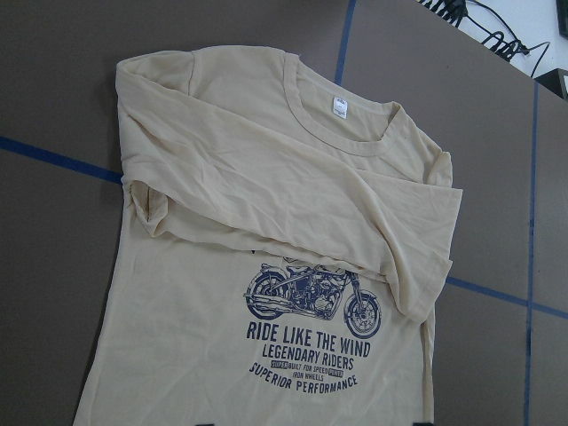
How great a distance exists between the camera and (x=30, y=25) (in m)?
0.368

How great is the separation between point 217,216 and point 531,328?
519mm

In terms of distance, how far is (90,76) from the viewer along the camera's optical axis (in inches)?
15.16

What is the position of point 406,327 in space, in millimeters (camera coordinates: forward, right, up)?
(510, 150, -139)

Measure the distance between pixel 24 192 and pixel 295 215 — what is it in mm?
256

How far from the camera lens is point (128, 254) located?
1.232ft

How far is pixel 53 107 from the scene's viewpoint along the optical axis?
366 millimetres

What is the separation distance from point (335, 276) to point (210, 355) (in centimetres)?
16.6

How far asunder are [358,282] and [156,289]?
0.232 metres

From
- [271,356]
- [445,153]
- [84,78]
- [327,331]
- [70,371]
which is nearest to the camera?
[70,371]

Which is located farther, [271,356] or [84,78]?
[271,356]

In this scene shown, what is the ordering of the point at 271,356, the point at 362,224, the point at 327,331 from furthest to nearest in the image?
the point at 362,224
the point at 327,331
the point at 271,356

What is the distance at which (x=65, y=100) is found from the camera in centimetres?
37.2

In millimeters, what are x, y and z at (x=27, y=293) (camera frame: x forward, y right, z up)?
(335, -209, -63)

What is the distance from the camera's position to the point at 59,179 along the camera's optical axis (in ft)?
1.180

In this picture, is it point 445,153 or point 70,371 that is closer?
point 70,371

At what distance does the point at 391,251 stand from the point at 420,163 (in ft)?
0.473

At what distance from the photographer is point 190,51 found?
0.434 meters

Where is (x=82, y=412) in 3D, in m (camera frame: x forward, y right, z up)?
(0.339, -0.166, -0.162)

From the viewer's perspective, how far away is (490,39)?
0.800 m

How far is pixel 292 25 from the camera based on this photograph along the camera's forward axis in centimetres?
50.5

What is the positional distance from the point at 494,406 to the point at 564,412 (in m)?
0.164
